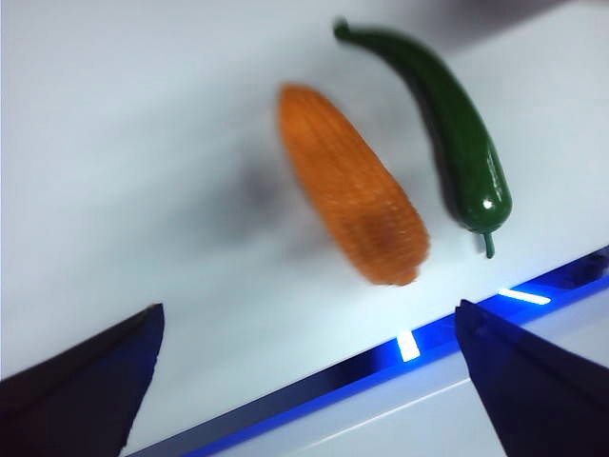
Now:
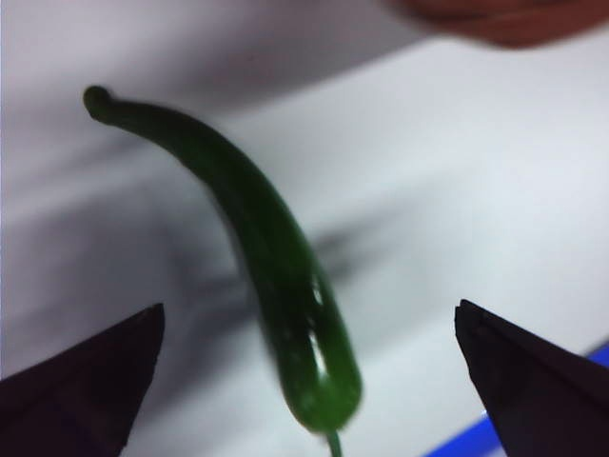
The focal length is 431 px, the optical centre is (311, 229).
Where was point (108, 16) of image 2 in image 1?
[337, 0]
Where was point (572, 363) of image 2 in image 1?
on the gripper
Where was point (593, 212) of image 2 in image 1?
out of view
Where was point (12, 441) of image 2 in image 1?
on the gripper
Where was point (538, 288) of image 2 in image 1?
out of view
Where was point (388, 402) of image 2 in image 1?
on the gripper
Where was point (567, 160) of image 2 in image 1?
out of view
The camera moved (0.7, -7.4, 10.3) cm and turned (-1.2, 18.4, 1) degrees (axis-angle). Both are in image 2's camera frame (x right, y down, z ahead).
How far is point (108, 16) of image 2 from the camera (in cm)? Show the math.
Match in image 1: (337, 0)
Lens distortion: small
Corrected for the turn = (337, 0) rotated by (1.2, -18.4, -1) degrees = (191, -19)
Disparity in x = 191 - 108 = 83 px
Pixels from centre = 191 - 311 = -120 px
Depth = (focal length * move right - pixels from centre * move ahead) / disparity = (431 * 0.7 - (-120) * 10.3) / 83 = (301.7 - (-1236)) / 83 = 1537.7 / 83 = 18.5 cm
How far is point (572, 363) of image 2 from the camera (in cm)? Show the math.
Match in image 1: it moves with the camera, so can't triangulate
Estimated depth: about 8.3 cm
